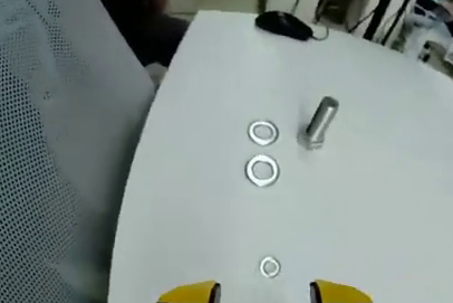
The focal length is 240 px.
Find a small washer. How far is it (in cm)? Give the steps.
Location: (263, 140)
Edges: (248, 133), (278, 133)
Span in the image = 278 - 248 = 30 px
True span ≈ 3.5 cm
Depth = focal length · true span / span in the image = 240 · 3.5 / 30 = 28.0 cm
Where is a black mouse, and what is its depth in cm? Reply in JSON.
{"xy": [280, 22], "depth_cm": 37.0}
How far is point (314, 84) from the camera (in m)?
0.328
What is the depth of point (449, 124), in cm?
36.5
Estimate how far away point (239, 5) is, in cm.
204.4
